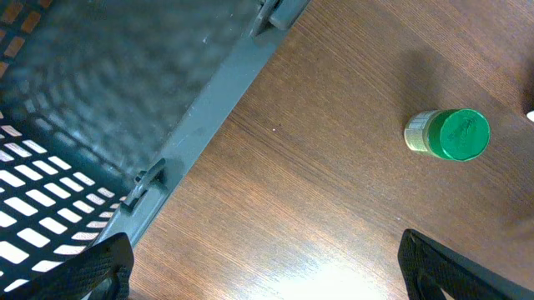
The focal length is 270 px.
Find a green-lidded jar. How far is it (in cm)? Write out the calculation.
Pixel: (445, 133)
Edge pixels: (447, 110), (447, 159)
Apparent size = 159 - 110 = 49 px
True size ~ 6.3 cm
Distance = focal length * true size / apparent size = 270 * 6.3 / 49 = 34.7 cm
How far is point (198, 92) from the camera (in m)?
0.362
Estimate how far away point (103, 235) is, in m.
0.221
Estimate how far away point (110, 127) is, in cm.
36.2
